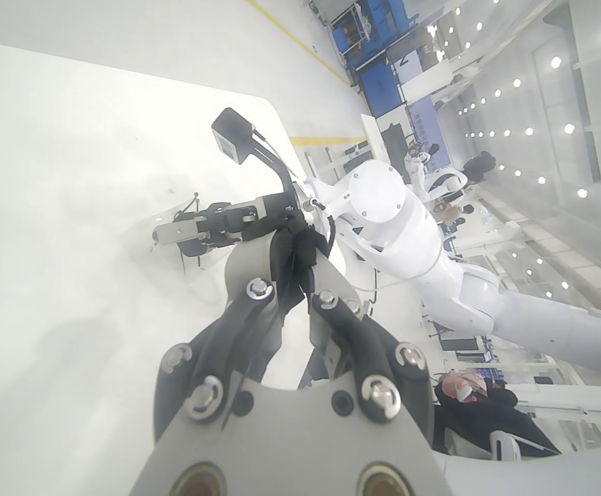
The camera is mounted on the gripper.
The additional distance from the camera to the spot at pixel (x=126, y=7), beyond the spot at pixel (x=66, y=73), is 33.1 inches.
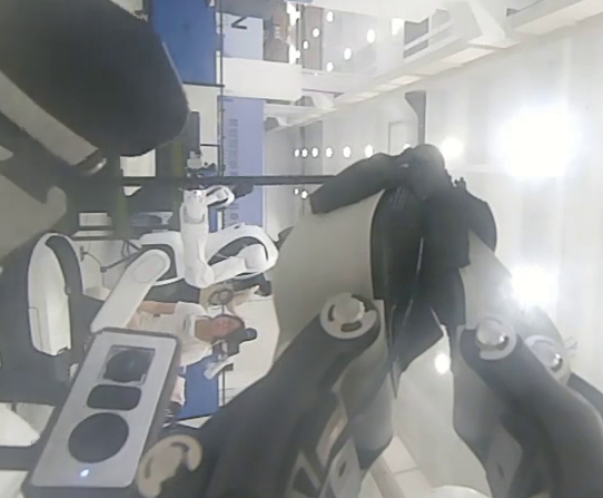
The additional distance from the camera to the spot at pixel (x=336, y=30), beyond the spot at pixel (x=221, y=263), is 155.9 inches.
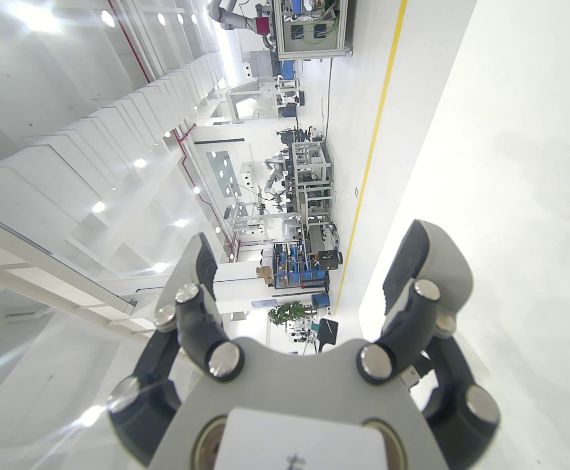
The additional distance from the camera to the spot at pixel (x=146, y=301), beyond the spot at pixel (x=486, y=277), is 179.5 inches.
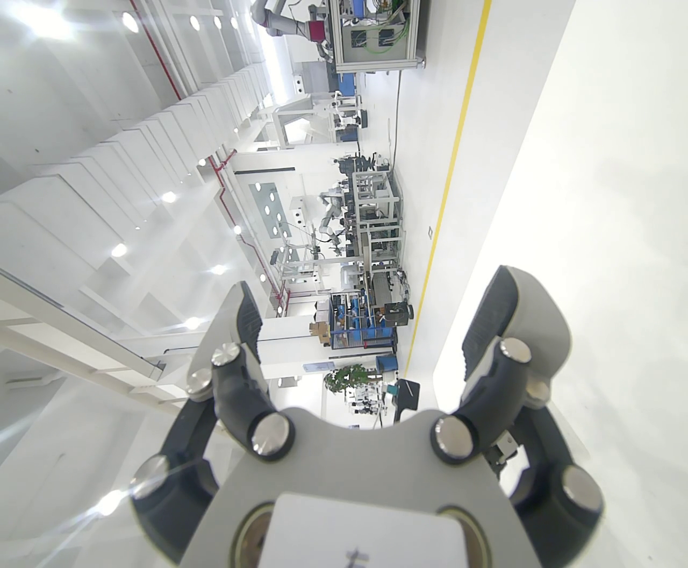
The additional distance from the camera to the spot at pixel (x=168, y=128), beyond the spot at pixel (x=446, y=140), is 60.6 inches.
